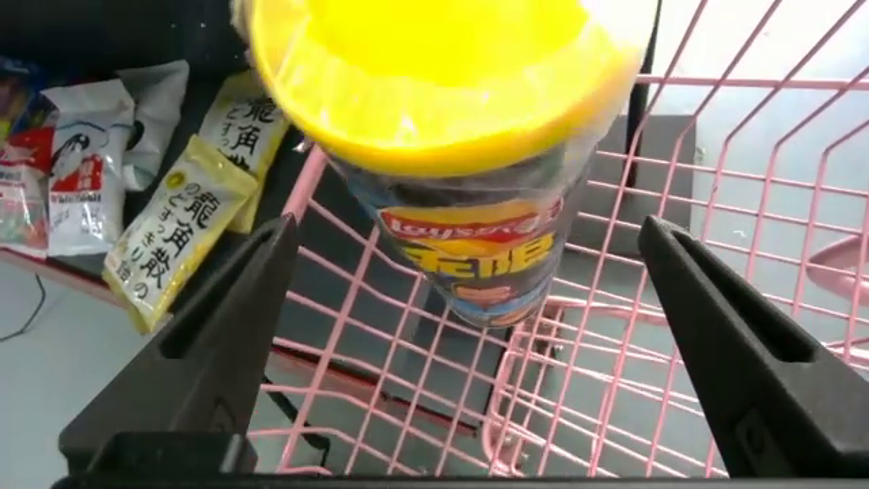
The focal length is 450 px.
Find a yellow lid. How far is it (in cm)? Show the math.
Location: (436, 87)
Opposite edges: (268, 88), (625, 88)
Span in pixels = 625 - 268 = 357 px
Real span ≈ 5.8 cm
Distance from the camera = focal length × real span / span in pixels = 450 × 5.8 / 357 = 7.3 cm
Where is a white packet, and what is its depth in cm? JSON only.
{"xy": [155, 83], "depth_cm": 56.2}
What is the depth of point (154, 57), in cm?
58.1
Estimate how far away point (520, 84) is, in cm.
6.6
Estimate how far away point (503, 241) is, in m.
0.117
